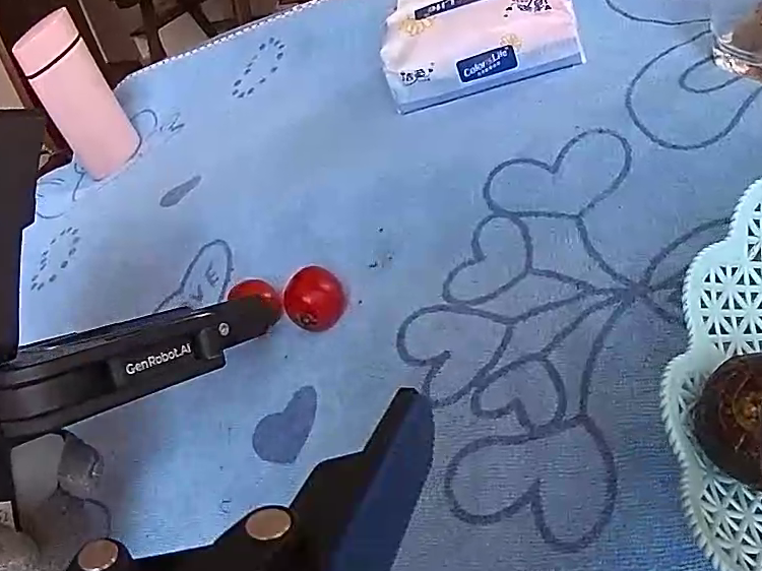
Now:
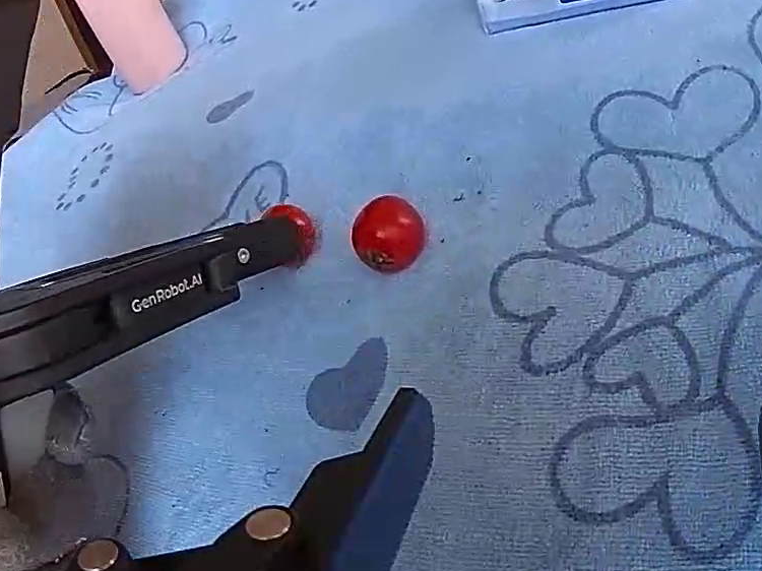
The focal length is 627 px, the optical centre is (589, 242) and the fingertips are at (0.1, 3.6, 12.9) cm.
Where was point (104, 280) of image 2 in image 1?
[105, 346]
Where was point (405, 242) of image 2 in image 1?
[327, 304]
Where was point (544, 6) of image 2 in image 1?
[447, 86]
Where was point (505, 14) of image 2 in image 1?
[414, 96]
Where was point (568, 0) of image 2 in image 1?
[468, 79]
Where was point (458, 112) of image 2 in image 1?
[373, 188]
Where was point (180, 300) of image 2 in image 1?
[170, 365]
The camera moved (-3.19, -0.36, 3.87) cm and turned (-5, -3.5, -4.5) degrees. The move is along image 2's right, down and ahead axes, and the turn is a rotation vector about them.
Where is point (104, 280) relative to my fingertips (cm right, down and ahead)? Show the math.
In image 1: (105, 346)
Lens distortion: too large to triangulate
Depth: about 11.5 cm
Right of the camera: about -11.5 cm
Down from the camera: about 0.9 cm
From the fingertips = (right, down, depth) - fingertips = (-11.5, 0.9, 11.5) - (0.1, 3.6, 12.9) = (-11.6, -2.7, -1.4) cm
Would closing now pinch that exact spot? no
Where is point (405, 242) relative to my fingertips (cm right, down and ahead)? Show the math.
In image 1: (327, 304)
Lens distortion: too large to triangulate
Depth: about 22.8 cm
Right of the camera: about -6.9 cm
Down from the camera: about 0.0 cm
From the fingertips = (right, down, depth) - fingertips = (-6.9, 0.0, 22.8) - (0.1, 3.6, 12.9) = (-7.0, -3.6, 9.9) cm
Would closing now pinch that exact spot? no
